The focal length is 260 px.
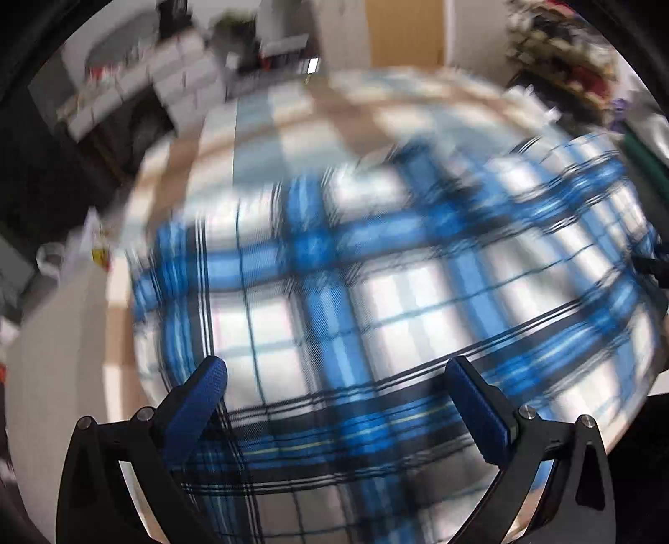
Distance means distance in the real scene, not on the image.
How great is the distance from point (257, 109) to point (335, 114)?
160mm

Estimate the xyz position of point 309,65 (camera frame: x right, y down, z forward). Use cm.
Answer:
(-12.4, -97.3, 82.3)

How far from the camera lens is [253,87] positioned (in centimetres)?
83.4

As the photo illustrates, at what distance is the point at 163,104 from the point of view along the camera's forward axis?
85.2cm

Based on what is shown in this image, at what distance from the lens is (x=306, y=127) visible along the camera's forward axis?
27.1cm

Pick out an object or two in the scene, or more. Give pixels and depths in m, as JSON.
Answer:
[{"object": "pale checked cloth", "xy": [259, 125], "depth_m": 0.296}]

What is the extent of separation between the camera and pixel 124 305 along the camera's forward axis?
16.7cm

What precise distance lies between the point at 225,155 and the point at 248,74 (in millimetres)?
1032

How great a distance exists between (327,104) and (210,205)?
23.7 cm

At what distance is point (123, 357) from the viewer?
0.467ft

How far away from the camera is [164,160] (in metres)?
0.293

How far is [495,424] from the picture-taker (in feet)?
0.199

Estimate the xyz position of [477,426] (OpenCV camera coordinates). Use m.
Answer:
(0.050, 0.051, 0.072)

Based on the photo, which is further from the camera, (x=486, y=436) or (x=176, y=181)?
(x=176, y=181)

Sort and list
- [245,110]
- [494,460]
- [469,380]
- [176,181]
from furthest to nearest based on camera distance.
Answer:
[245,110]
[176,181]
[469,380]
[494,460]

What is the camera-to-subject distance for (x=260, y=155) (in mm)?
247

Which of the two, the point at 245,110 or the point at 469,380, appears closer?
the point at 469,380

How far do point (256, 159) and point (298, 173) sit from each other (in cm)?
6.5
